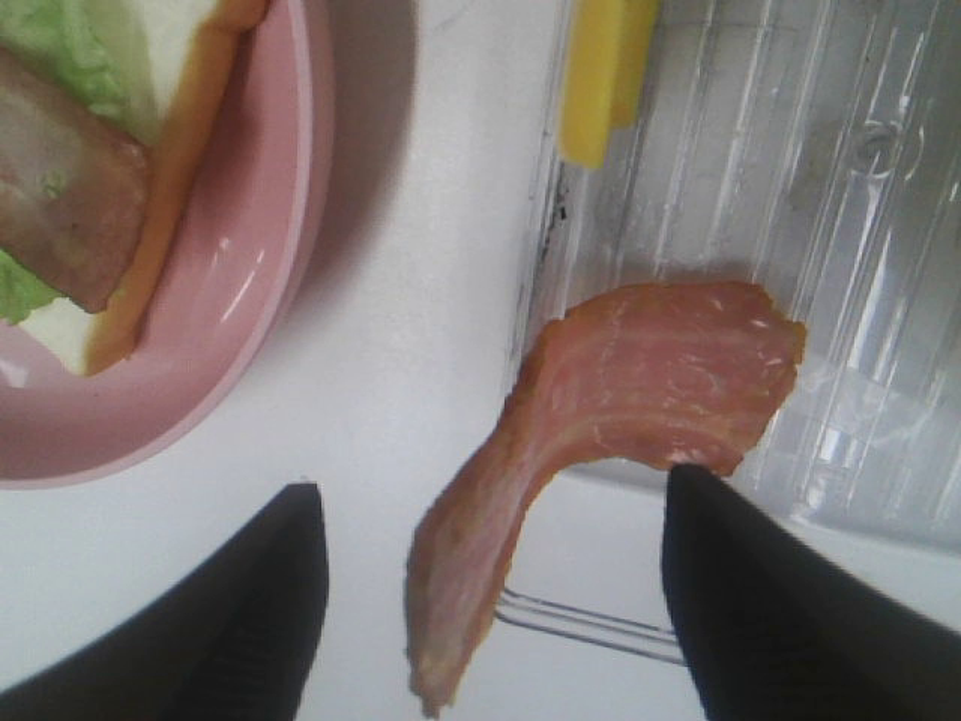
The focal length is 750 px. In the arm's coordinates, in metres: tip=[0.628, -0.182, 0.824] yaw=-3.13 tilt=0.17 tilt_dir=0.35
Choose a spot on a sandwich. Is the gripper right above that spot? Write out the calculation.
Sandwich: at (111, 83)
Going straight down, the gripper lands at: (481, 527)
Gap right in the picture ≈ -0.086 m
Gap up in the picture ≈ 0.060 m
Picture right, in the arm's axes = (cos(yaw), sin(yaw)) = (cos(-3.13), sin(-3.13)) = (-1.000, -0.012)
Picture up, in the arm's axes = (-sin(yaw), cos(yaw)) = (0.012, -1.000)
Move = gap right × picture right + gap up × picture up = -0.086 × (-1.000, -0.012) + 0.060 × (0.012, -1.000) = (0.087, -0.059) m
Target = tip + move = (0.628, -0.182) + (0.087, -0.059) = (0.715, -0.241) m
Distance to move = √(0.087² + (-0.059)²) = 0.105 m
Lined up (within 0.02 m)? 0.105 ≥ 0.02, so no
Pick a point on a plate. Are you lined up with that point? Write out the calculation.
Plate: at (71, 428)
Going straight down, the gripper lands at: (481, 527)
Gap right in the picture ≈ -0.119 m
Gap up in the picture ≈ -0.031 m (measured in the arm's xy plane; from this camera angle, the point appears above the landing spot)
Picture right, in the arm's axes = (cos(yaw), sin(yaw)) = (cos(-3.13), sin(-3.13)) = (-1.000, -0.012)
Picture up, in the arm's axes = (-sin(yaw), cos(yaw)) = (0.012, -1.000)
Move = gap right × picture right + gap up × picture up = -0.119 × (-1.000, -0.012) + (-0.031) × (0.012, -1.000) = (0.119, 0.032) m
Target = tip + move = (0.628, -0.182) + (0.119, 0.032) = (0.747, -0.150) m
Distance to move = √(0.119² + 0.032²) = 0.123 m
Lined up (within 0.02 m)? 0.123 ≥ 0.02, so no
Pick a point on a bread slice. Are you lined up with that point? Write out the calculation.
Bread slice: at (191, 36)
Going straight down, the gripper lands at: (481, 527)
Gap right in the picture ≈ -0.071 m
Gap up in the picture ≈ 0.069 m
Picture right, in the arm's axes = (cos(yaw), sin(yaw)) = (cos(-3.13), sin(-3.13)) = (-1.000, -0.012)
Picture up, in the arm's axes = (-sin(yaw), cos(yaw)) = (0.012, -1.000)
Move = gap right × picture right + gap up × picture up = -0.071 × (-1.000, -0.012) + 0.069 × (0.012, -1.000) = (0.072, -0.068) m
Target = tip + move = (0.628, -0.182) + (0.072, -0.068) = (0.700, -0.250) m
Distance to move = √(0.072² + (-0.068)²) = 0.099 m
Lined up (within 0.02 m)? 0.099 ≥ 0.02, so no
